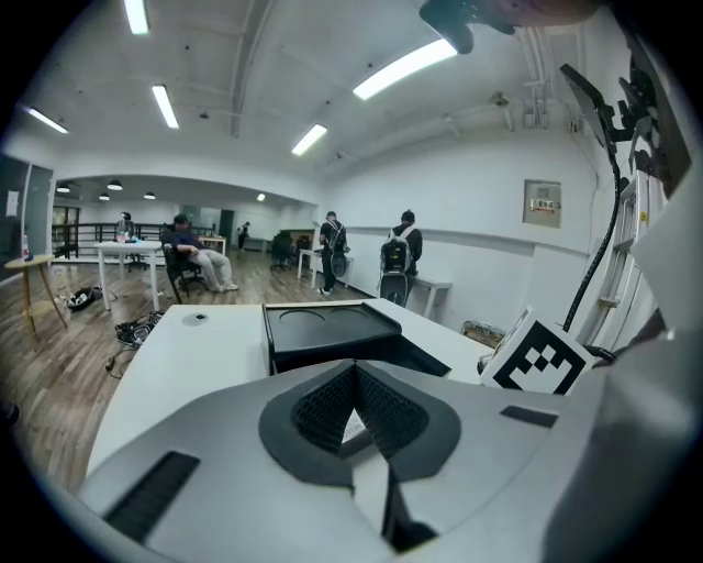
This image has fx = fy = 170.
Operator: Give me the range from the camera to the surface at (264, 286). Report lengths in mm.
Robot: ~2881 mm
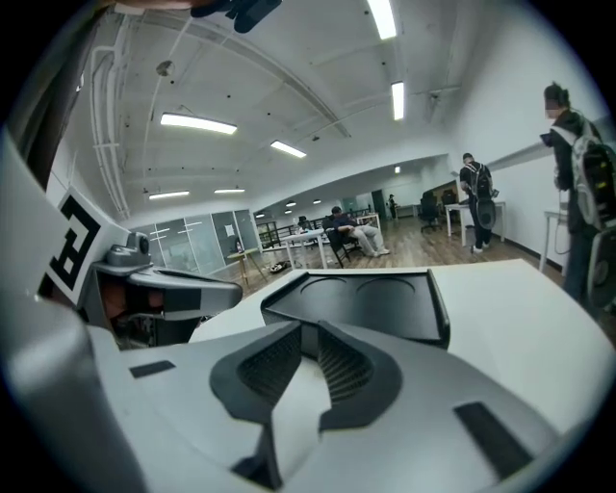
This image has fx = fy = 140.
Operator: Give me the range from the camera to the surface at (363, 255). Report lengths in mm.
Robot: ~2857 mm
